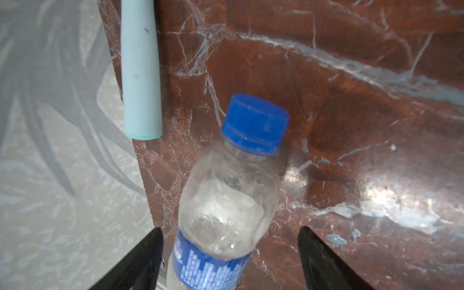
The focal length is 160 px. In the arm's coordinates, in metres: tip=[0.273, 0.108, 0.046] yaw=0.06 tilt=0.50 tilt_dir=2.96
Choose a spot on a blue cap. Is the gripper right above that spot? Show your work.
Blue cap: pixel (257, 120)
Going straight down, the gripper lands at: (229, 238)
Error right in the image: about 0.012 m
Error up in the image: about 0.065 m
Image right, in the arm's axes = (cos(yaw), sin(yaw)) = (cos(0.06), sin(0.06)) = (0.998, 0.060)
Image up, in the arm's axes = (-sin(yaw), cos(yaw)) = (-0.060, 0.998)
Move = error right * image right + error up * image up = 0.012 * (0.998, 0.060) + 0.065 * (-0.060, 0.998) = (0.008, 0.066) m
Target = tip + move = (0.273, 0.108) + (0.008, 0.066) = (0.281, 0.174) m
Distance to move = sqrt(0.008^2 + 0.066^2) = 0.066 m
Lined up (within 0.02 m)? 0.066 >= 0.02, so no
